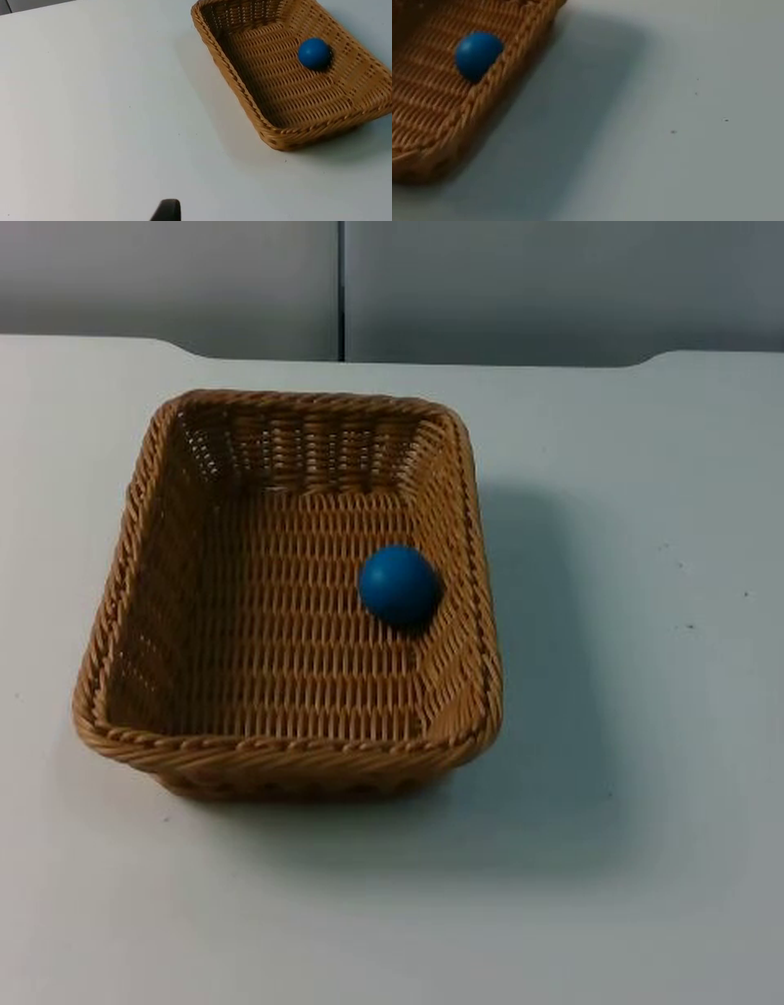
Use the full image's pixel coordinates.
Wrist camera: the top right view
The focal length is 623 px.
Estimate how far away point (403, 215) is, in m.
0.467
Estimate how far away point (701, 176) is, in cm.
50.6
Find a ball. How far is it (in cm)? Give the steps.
Pixel: (478, 54)
Opposite edges: (460, 73), (491, 34)
Apparent size = √((491 − 460)² + (73 − 34)²) = 50 px
Actual size ≈ 4.6 cm
Distance from the camera = focal length × actual size / apparent size = 623 × 4.6 / 50 = 57.3 cm
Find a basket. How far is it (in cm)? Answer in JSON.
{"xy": [530, 30], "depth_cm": 54.3}
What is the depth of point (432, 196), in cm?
47.9
